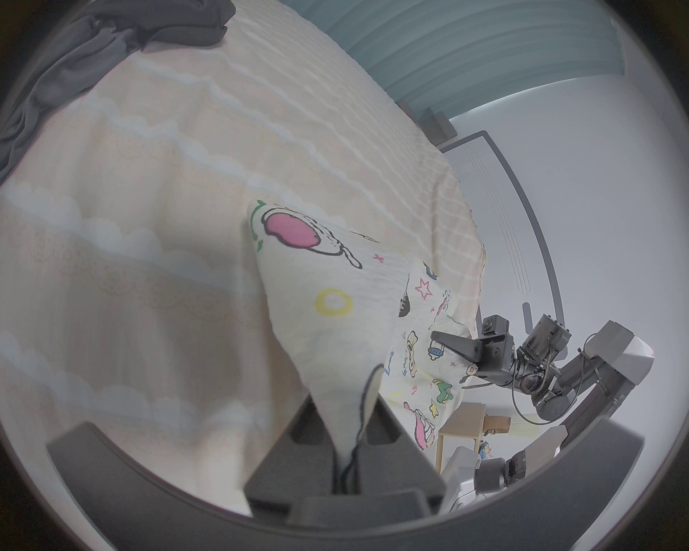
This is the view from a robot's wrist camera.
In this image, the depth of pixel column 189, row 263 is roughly eight centimetres.
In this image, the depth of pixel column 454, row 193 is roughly sixty-six centimetres.
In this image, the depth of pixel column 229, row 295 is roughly ten centimetres.
